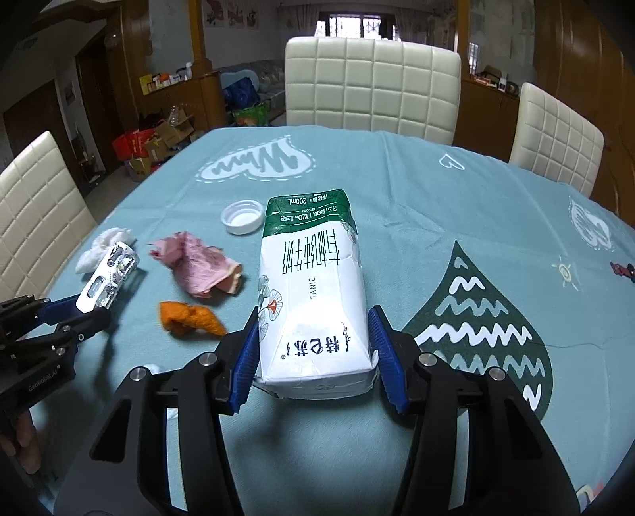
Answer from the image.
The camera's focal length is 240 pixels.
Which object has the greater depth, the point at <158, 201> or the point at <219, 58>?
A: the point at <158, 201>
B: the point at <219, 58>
B
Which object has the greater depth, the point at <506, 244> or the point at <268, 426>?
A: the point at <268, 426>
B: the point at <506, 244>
B
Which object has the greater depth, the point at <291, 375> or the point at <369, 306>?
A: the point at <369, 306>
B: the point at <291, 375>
A
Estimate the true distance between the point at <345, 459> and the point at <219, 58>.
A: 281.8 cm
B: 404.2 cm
B
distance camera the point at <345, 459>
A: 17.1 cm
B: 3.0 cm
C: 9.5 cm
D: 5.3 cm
C
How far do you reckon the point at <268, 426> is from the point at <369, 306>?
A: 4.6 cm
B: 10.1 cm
B
